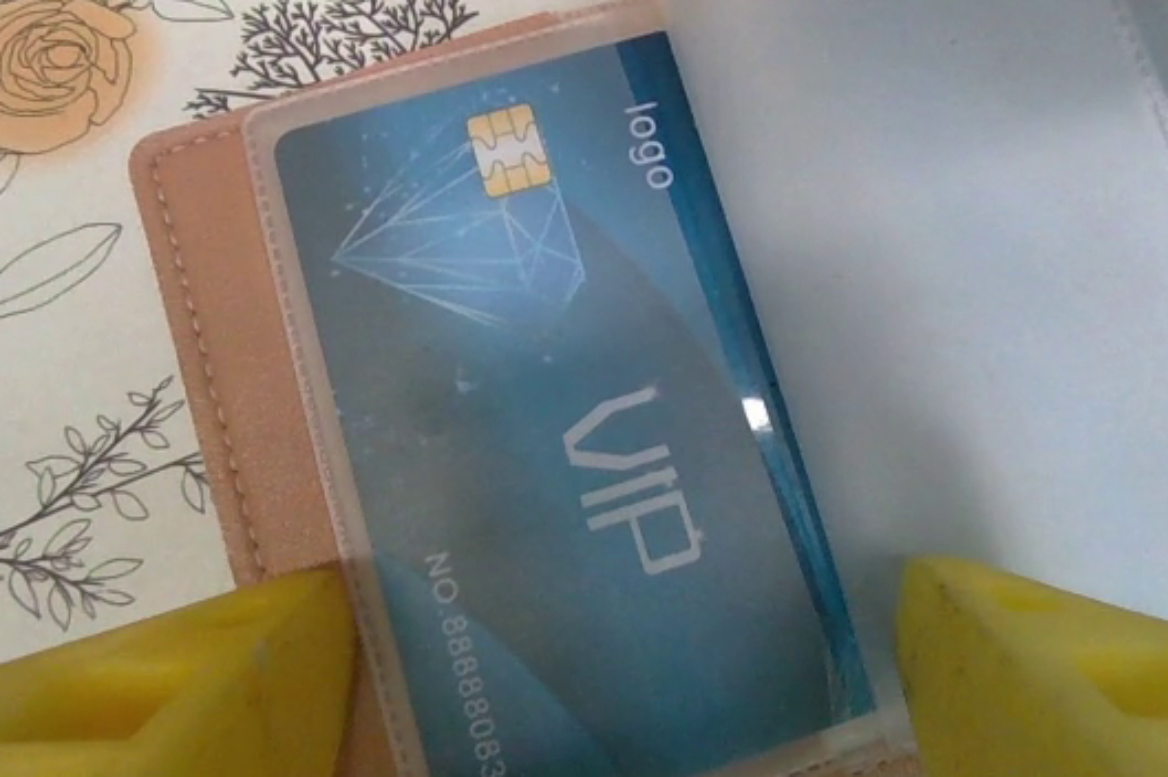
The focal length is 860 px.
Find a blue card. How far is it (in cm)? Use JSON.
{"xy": [603, 559], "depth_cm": 9.6}
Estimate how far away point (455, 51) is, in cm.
12.2
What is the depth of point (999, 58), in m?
0.109
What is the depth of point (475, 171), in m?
0.107
